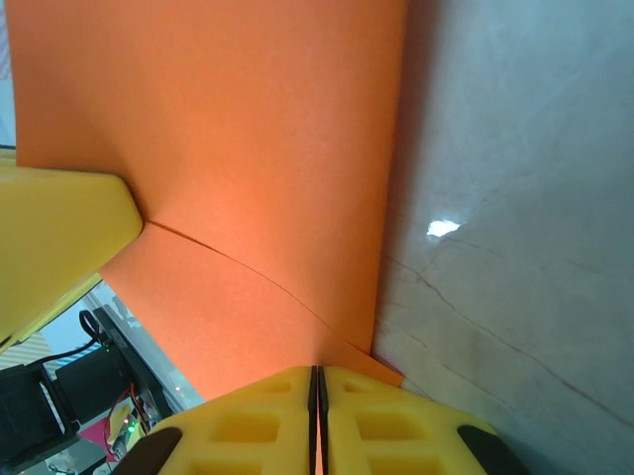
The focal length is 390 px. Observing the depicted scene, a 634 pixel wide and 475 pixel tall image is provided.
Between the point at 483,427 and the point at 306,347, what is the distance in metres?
0.040

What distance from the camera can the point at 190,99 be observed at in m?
0.078

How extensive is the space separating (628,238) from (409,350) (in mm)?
41

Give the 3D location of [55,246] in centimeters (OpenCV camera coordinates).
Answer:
(-5.4, 0.2, 8.2)

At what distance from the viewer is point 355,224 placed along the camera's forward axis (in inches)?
2.62

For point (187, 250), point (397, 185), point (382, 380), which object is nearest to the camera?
point (397, 185)

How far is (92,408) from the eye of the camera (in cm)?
38.1

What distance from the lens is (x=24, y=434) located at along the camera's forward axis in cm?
33.5

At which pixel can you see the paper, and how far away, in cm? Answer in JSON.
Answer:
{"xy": [219, 148], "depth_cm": 8.0}

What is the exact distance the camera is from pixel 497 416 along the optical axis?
6.1 centimetres

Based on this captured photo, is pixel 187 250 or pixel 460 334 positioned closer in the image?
pixel 460 334

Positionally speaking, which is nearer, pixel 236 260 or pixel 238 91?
pixel 238 91

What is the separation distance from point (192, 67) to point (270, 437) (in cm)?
7.1

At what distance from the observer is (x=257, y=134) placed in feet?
0.237

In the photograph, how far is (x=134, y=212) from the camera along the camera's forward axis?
0.312 ft

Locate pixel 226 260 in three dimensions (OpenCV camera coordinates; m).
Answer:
(-0.021, 0.005, 0.096)

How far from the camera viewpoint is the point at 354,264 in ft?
0.232

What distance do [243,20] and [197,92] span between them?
1.9 cm
